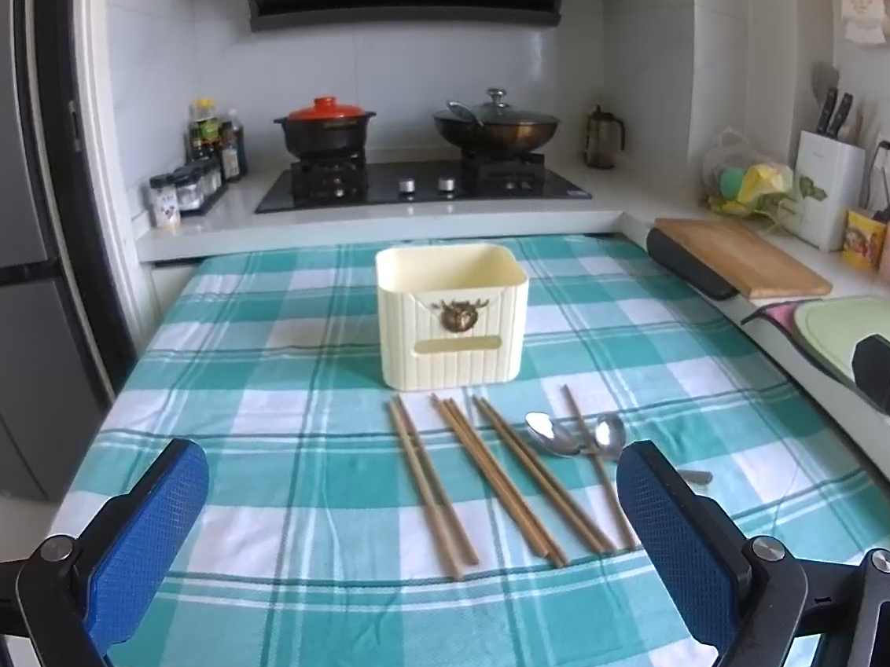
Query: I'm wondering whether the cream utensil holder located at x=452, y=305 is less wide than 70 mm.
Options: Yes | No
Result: No
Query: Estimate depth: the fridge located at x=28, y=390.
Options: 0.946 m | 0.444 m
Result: 0.946 m
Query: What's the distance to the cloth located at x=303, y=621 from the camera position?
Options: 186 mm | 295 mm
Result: 295 mm
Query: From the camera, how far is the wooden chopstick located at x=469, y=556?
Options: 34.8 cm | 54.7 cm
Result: 34.8 cm
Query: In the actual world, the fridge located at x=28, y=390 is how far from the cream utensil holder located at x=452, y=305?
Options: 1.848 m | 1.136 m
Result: 1.136 m
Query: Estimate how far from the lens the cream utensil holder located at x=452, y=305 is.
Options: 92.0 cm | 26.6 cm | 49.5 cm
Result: 49.5 cm
